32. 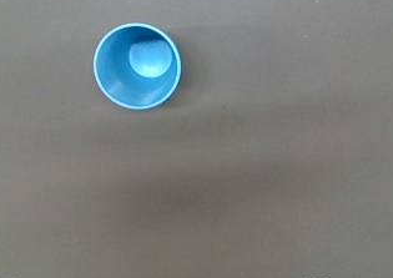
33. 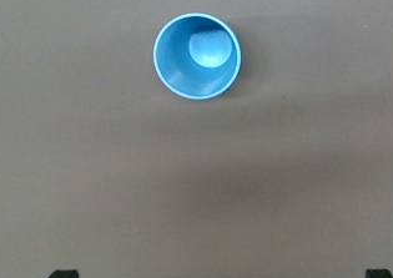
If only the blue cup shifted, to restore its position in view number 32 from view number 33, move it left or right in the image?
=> left
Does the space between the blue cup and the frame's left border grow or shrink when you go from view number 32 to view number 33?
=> grow
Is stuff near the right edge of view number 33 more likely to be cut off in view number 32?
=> no
